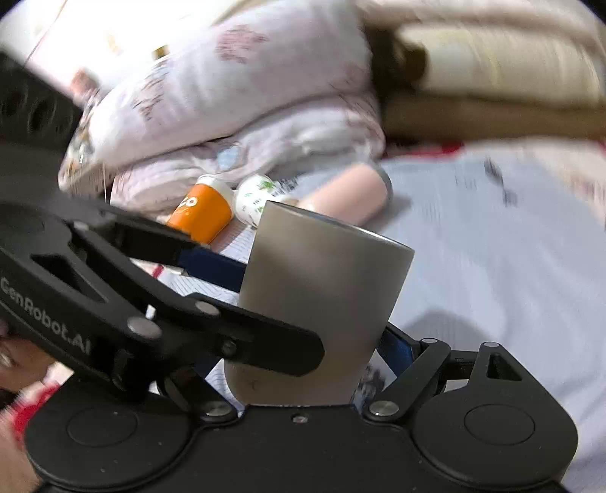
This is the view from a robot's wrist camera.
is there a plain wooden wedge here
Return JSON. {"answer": false}
Check: pixel (x=335, y=270) nearer than 20 centimeters to camera? Return JSON. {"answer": true}
Locate an orange container with one point. Return JSON. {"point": [201, 214]}
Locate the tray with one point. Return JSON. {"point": null}
